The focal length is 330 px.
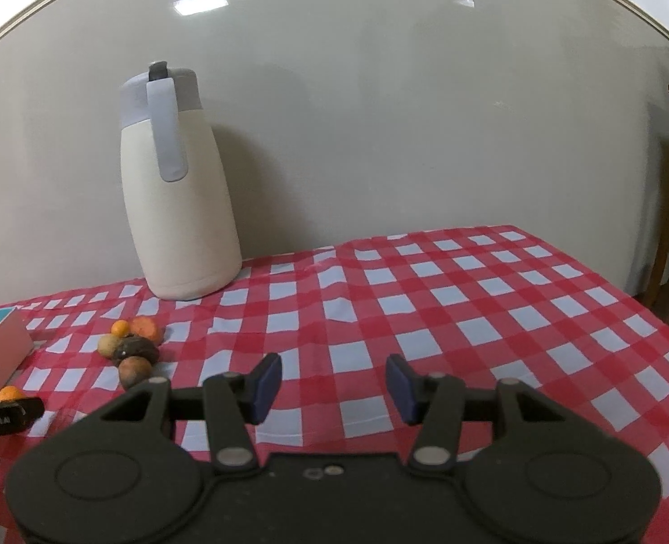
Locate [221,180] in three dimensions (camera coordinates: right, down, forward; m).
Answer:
(-0.130, -0.105, 0.360)

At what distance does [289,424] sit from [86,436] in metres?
0.163

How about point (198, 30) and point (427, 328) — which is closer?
point (427, 328)

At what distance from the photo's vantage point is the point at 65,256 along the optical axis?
1.498 feet

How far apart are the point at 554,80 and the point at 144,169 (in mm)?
662

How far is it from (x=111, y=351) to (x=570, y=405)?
0.383m

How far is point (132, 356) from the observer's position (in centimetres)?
23.1

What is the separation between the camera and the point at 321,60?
403mm

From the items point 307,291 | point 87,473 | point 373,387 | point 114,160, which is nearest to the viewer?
point 87,473

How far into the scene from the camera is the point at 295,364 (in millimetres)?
254

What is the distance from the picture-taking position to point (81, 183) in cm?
41.7

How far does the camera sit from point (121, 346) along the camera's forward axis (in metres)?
0.231

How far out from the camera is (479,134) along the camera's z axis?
1.541ft

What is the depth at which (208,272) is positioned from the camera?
36.5cm

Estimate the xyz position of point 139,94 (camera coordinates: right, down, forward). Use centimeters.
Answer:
(-20.4, -18.8, 27.2)

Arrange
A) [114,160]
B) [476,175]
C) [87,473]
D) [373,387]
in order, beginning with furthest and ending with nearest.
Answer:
[476,175], [114,160], [373,387], [87,473]

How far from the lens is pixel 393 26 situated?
0.391 metres

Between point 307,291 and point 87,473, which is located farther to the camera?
point 307,291

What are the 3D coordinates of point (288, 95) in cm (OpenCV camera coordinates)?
(-6.4, -24.5, 41.8)

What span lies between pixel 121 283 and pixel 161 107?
0.291 meters

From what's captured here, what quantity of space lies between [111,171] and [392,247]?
1.452 ft

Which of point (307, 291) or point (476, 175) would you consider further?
point (476, 175)

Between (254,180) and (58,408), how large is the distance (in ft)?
1.252
